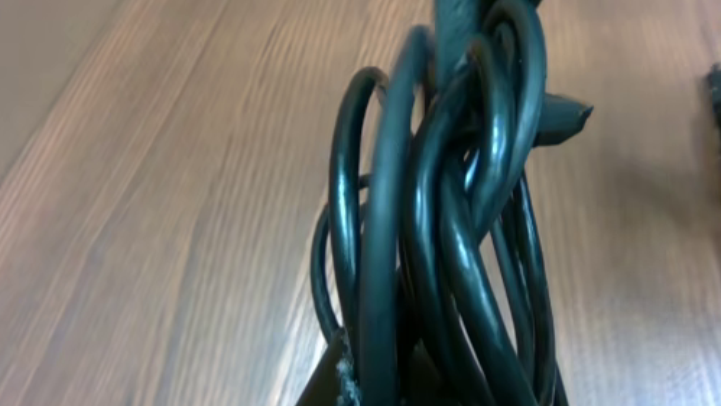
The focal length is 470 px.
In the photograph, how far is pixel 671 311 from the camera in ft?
1.140

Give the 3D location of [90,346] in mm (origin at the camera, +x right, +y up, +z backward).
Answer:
(-236, -125, -429)

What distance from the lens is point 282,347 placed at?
39.4 centimetres

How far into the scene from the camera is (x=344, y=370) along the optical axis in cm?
7.6

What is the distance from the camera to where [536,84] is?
8.9 cm

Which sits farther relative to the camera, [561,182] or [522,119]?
[561,182]

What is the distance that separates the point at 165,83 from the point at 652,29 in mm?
565

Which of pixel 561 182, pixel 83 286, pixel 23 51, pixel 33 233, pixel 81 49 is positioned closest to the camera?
pixel 561 182

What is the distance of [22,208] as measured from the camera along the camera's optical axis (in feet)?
1.716

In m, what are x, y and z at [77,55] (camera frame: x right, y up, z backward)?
(-0.370, 0.194, -0.629)

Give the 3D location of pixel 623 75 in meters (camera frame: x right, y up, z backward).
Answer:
(0.270, 0.131, -0.460)

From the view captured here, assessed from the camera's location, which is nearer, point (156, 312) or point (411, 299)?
point (411, 299)

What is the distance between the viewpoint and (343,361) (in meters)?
0.079

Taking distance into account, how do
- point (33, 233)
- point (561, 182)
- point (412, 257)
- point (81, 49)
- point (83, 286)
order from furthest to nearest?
point (81, 49) → point (33, 233) → point (83, 286) → point (561, 182) → point (412, 257)

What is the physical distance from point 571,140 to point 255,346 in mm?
341

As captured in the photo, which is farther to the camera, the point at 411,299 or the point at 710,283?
the point at 710,283

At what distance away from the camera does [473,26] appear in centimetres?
12.3

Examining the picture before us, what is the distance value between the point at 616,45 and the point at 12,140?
685 millimetres

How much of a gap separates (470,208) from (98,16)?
0.732 meters

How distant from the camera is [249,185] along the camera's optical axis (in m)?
0.481

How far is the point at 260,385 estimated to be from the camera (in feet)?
1.256

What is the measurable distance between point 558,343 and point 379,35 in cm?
39.0

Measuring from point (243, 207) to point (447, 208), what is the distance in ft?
1.338
